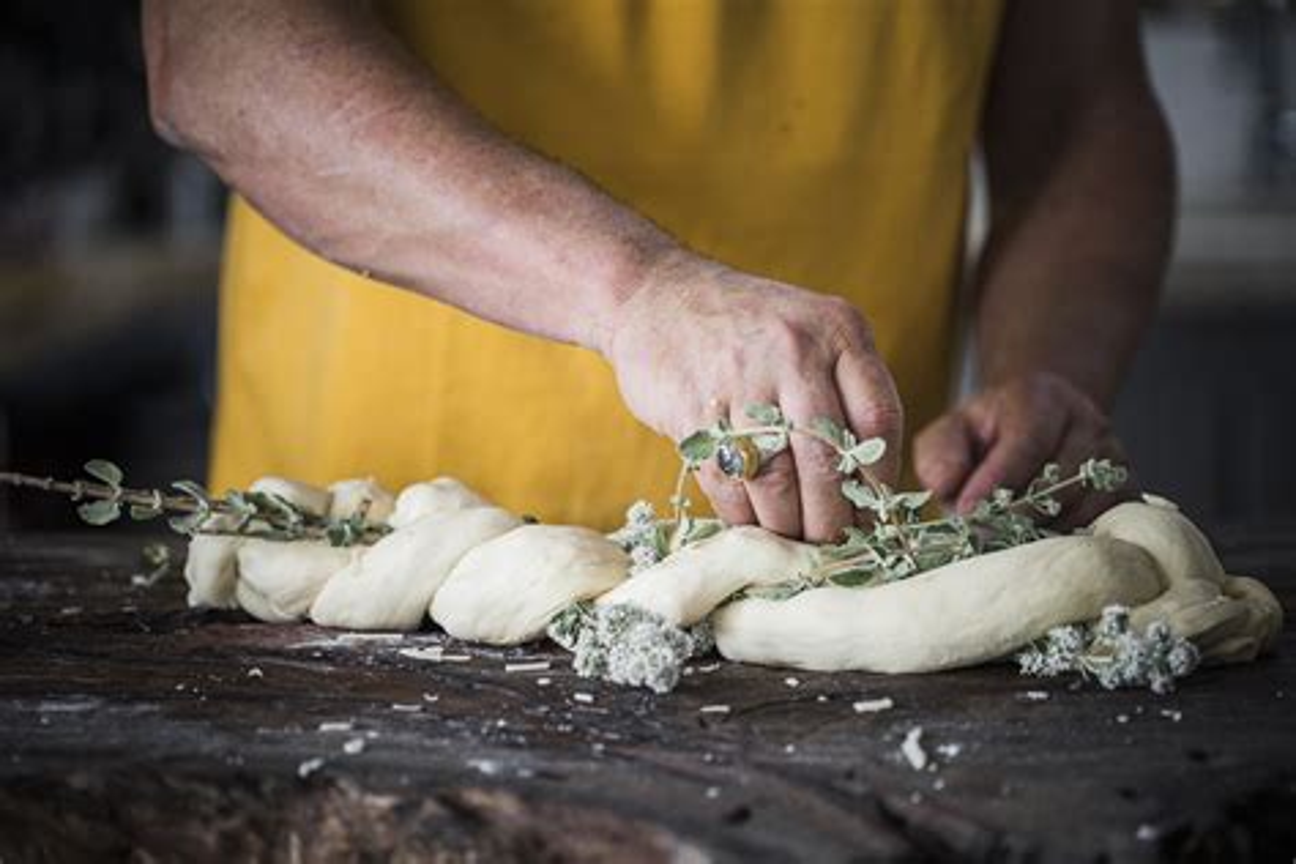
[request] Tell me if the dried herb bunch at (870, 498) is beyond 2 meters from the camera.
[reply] No
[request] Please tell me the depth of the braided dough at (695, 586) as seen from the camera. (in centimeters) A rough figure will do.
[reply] Roughly 111 centimeters
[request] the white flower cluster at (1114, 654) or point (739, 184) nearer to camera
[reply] The white flower cluster at (1114, 654)
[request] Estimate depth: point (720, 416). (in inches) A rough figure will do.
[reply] Roughly 44 inches
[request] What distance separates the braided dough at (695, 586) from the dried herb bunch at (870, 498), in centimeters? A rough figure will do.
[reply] Roughly 8 centimeters
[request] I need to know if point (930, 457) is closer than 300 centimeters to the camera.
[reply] Yes
